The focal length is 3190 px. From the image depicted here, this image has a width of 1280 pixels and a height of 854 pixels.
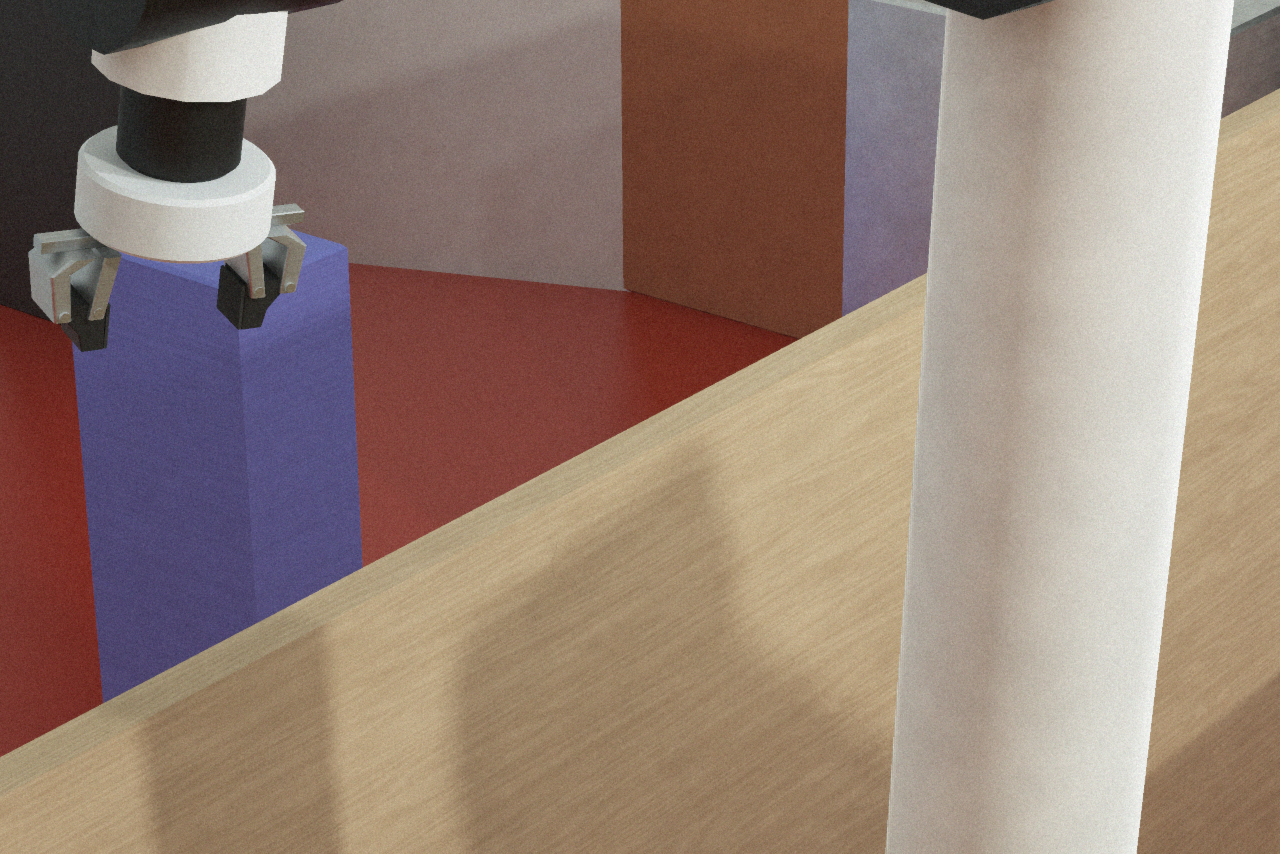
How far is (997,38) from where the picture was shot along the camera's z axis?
86.2cm

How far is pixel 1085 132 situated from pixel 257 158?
1.835 feet

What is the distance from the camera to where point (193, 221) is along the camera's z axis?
1301 mm

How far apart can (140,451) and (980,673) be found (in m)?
1.807

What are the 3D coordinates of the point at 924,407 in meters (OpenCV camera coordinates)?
(0.083, -0.006, 0.931)

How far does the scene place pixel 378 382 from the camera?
152.08 inches

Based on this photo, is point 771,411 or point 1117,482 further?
point 771,411

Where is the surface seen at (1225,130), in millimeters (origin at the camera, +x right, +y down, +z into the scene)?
(306, -155, 1668)

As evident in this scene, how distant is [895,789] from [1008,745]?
55 millimetres

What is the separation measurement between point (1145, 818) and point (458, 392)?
2.127 metres

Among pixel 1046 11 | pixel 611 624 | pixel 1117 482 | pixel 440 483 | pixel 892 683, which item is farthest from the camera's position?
pixel 440 483

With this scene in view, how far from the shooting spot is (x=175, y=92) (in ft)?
4.182

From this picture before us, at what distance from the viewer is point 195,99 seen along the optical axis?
4.190 ft

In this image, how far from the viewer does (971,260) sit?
892 millimetres

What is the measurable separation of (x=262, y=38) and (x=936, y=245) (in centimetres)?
45.3

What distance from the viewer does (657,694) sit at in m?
1.357

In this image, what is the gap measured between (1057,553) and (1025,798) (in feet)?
0.276

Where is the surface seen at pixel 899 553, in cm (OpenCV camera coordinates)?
(12.1, 5.9, 149.0)

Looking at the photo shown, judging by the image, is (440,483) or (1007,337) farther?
(440,483)

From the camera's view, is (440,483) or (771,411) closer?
(771,411)

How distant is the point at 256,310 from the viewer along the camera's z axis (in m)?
1.377

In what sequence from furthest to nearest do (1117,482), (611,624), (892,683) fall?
(892,683), (611,624), (1117,482)

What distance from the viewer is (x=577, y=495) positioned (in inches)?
50.16
